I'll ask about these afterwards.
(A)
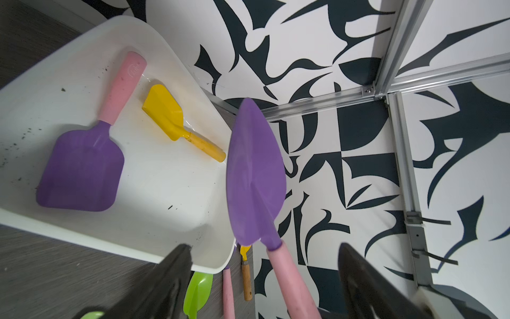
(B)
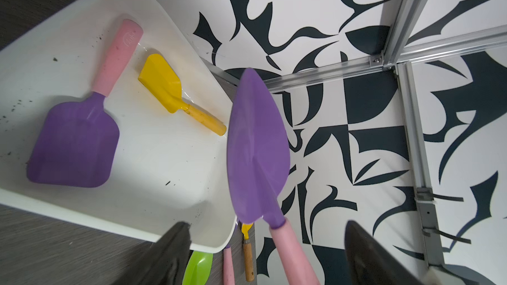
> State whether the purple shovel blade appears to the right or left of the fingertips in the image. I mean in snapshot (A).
left
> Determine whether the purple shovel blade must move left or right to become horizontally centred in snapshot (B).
right
